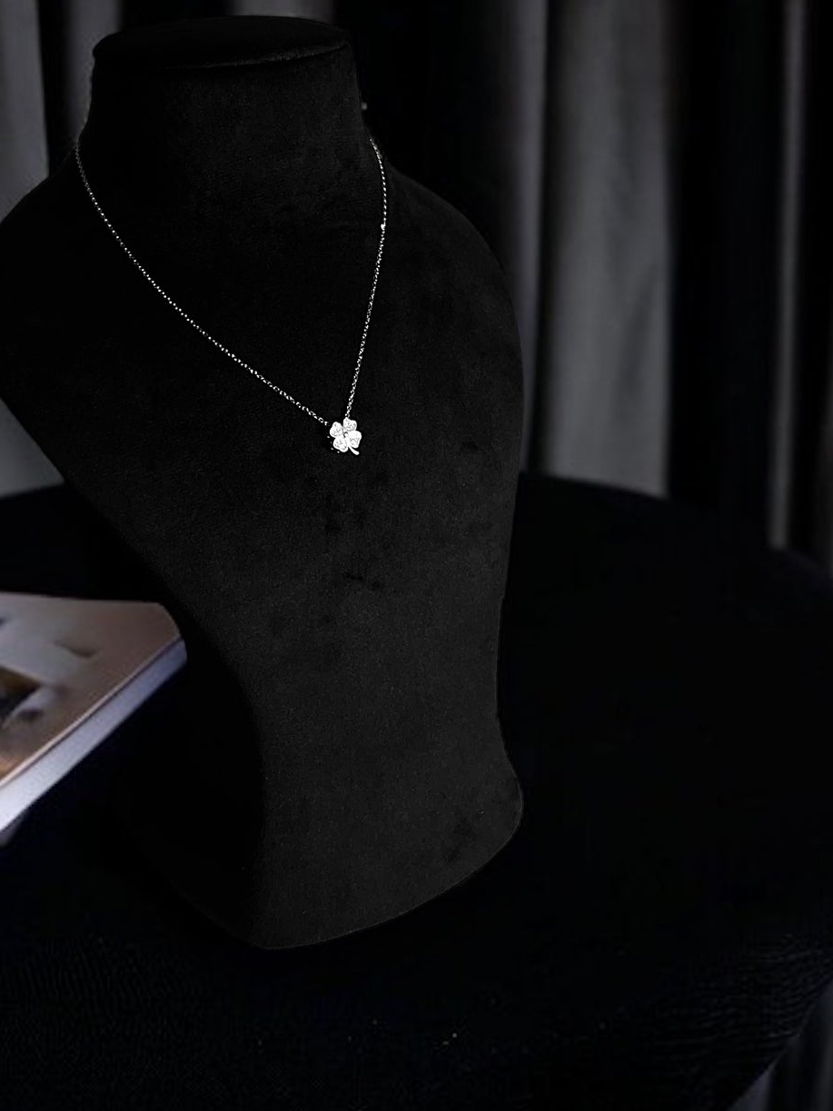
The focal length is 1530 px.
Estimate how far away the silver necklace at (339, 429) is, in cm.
62.0
